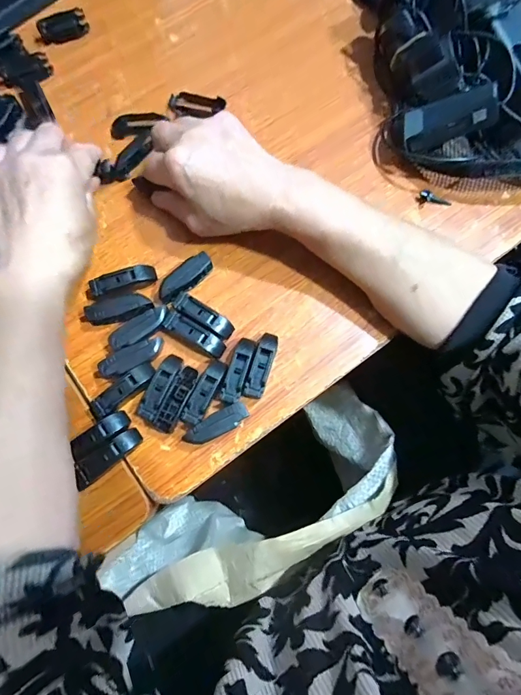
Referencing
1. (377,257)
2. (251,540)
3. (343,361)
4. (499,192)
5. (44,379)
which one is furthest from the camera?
(251,540)

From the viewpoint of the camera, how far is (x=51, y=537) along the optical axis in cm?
22.9

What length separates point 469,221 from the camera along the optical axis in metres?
0.347

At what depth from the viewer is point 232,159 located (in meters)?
0.289

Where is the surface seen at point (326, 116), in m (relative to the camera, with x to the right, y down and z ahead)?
(0.066, -0.231, 0.383)

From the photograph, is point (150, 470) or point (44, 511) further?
point (150, 470)

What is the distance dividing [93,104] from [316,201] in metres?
0.264

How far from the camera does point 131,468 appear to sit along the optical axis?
1.015 feet

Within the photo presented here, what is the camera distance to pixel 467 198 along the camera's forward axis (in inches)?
14.29

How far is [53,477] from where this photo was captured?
0.246m

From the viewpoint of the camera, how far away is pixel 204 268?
33.4 centimetres

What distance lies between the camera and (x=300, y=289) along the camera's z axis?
0.342 meters

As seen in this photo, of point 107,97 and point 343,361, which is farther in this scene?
point 107,97

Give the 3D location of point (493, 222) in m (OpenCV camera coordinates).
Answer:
(0.213, -0.115, 0.351)

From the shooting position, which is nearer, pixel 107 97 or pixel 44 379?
pixel 44 379

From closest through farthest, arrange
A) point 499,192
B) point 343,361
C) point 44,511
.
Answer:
point 44,511
point 343,361
point 499,192

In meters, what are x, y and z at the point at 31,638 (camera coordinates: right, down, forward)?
(-0.115, 0.146, 0.193)

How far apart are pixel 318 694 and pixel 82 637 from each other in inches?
5.08

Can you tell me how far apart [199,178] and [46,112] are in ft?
0.657

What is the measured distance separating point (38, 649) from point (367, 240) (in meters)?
0.313

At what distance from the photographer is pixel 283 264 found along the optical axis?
13.67 inches

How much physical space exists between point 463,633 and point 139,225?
37.1 cm

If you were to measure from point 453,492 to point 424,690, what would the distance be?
0.138 meters
